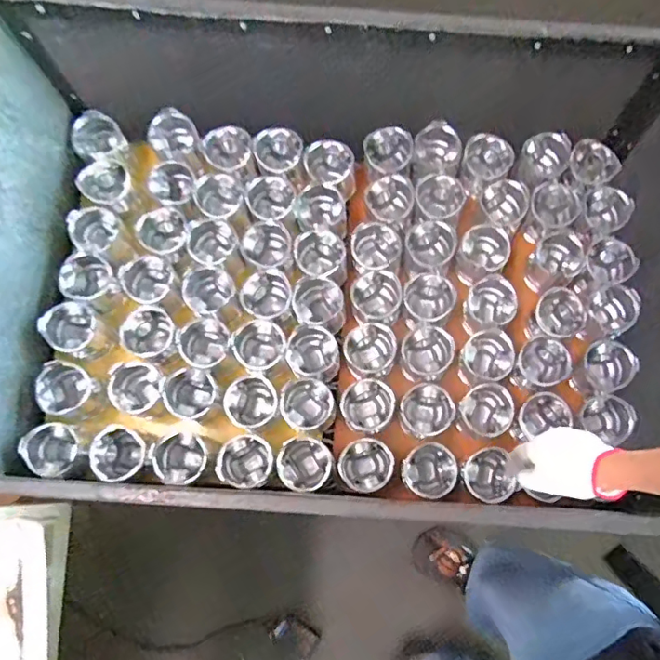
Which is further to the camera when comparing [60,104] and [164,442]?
[60,104]

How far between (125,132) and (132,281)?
0.972 feet

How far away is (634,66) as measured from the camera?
0.877 meters

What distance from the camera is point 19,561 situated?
0.627 meters

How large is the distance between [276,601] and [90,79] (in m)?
1.119

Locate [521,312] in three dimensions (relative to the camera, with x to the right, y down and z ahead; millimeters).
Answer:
(366, -30, 987)

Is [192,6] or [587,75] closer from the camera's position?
[192,6]

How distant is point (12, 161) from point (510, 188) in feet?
2.758

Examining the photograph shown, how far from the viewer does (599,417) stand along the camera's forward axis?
88.7cm

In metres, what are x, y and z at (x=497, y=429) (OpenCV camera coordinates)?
(0.285, 0.169, 0.855)

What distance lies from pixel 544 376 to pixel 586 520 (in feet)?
1.133

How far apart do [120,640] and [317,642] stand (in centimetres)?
46.2

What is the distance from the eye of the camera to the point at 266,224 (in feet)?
3.220

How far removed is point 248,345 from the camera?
3.132 feet

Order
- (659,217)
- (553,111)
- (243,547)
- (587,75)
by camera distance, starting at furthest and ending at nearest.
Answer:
(243,547), (553,111), (587,75), (659,217)

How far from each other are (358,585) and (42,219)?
3.231 ft

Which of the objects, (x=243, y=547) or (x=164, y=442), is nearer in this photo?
(x=164, y=442)

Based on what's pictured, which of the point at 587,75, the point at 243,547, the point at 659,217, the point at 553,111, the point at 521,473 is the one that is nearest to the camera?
the point at 521,473

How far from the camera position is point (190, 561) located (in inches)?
49.00

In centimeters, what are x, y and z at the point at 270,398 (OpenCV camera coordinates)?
(-10.2, 12.3, 92.5)

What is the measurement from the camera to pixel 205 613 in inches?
48.07

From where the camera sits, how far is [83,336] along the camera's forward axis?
985mm

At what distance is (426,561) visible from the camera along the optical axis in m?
1.150
